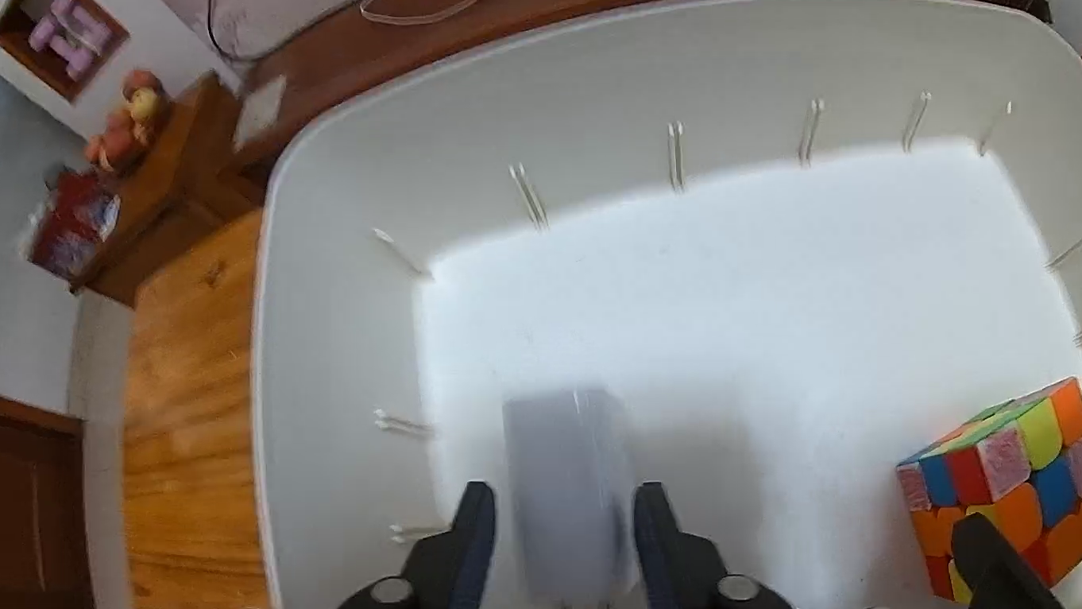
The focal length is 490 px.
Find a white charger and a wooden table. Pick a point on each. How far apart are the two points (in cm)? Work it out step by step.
White charger: pixel (568, 493), depth: about 12.3 cm
Wooden table: pixel (187, 398), depth: about 22.4 cm
Gap in the image plane: about 22.1 cm
Depth gap = 22.4 - 12.3 = 10.1 cm
Total distance = sqrt(gap in the image plane^2 + depth gap^2) = sqrt(22.1^2 + 10.1^2) = 24.3 cm
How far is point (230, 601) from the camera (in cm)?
18.7
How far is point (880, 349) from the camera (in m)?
0.154
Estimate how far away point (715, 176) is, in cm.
18.1
